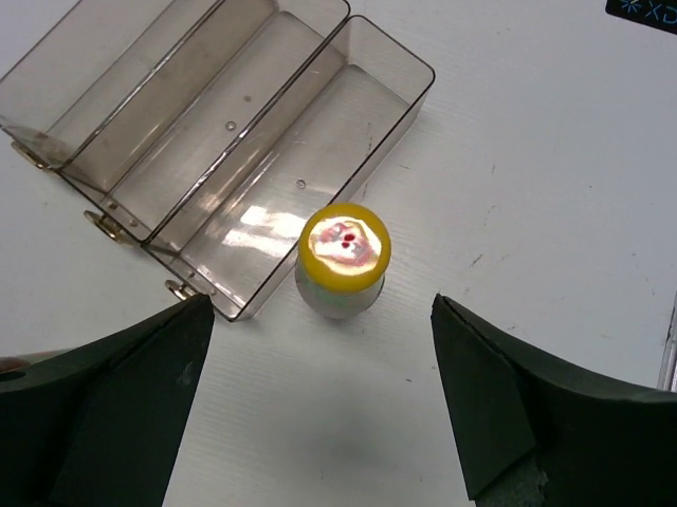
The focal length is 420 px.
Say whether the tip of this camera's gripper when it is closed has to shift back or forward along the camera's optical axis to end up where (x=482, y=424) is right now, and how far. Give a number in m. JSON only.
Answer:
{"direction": "back", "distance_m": 0.050}

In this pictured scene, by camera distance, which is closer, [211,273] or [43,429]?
[43,429]

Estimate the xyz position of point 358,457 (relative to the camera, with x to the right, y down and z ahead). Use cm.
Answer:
(1.5, 15.3, 31.7)

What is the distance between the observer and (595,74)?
0.361m

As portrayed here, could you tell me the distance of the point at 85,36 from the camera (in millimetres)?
324

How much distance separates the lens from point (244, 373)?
32.4 centimetres

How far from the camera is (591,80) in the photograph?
0.360 metres

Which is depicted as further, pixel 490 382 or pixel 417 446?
pixel 417 446

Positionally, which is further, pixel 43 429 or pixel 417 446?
pixel 417 446

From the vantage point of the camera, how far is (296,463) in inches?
12.44

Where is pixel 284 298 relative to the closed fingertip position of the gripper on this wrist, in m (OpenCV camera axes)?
(-0.037, 0.014, 0.183)

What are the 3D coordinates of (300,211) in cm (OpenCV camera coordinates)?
(-3.1, -3.9, 34.1)

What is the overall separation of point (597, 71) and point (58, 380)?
1.452 feet

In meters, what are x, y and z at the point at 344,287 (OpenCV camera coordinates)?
(0.002, 0.010, 0.146)

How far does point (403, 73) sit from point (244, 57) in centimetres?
14.1

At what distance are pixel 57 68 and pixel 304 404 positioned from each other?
32.5cm

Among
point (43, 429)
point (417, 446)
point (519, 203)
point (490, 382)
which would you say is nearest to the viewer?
point (43, 429)

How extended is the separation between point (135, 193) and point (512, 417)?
33.8cm

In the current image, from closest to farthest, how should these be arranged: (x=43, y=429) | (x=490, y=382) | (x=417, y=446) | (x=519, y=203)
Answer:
(x=43, y=429) < (x=490, y=382) < (x=417, y=446) < (x=519, y=203)

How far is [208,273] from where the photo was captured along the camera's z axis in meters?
0.333

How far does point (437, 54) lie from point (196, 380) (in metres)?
0.342

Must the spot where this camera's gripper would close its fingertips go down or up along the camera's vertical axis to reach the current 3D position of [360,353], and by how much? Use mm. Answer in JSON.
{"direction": "down", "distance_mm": 57}

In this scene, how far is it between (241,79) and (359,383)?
27.3 centimetres

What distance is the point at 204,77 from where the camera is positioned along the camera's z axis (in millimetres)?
343

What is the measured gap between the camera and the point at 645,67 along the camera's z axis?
362 mm

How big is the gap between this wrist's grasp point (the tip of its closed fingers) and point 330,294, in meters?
0.006

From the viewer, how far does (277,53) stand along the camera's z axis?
35.8cm
